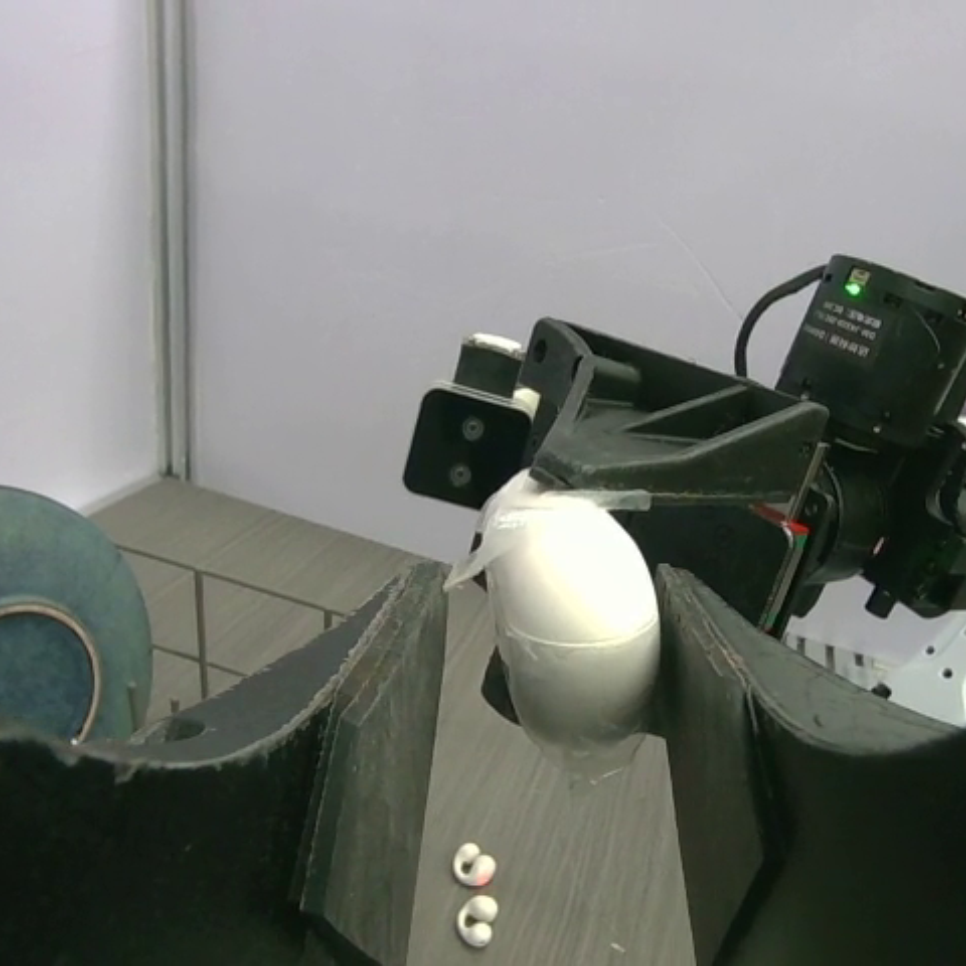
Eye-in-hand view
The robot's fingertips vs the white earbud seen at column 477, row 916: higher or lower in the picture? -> higher
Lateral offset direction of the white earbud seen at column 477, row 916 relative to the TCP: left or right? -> left
